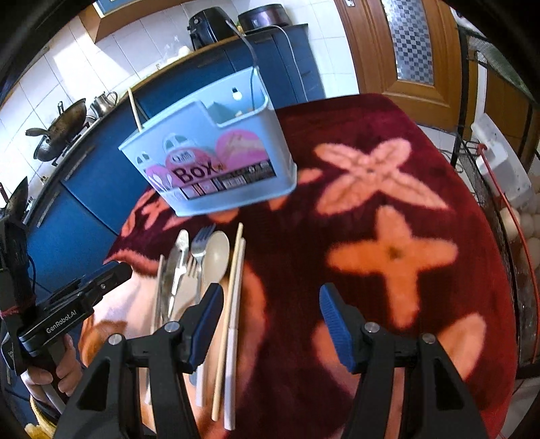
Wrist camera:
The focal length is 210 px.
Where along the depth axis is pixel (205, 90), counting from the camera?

18.9 cm.

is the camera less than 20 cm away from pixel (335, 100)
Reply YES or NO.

NO.

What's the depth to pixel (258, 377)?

12.7 cm.

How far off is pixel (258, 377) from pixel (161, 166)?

23.6 cm.

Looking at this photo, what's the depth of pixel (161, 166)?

21.0 cm.

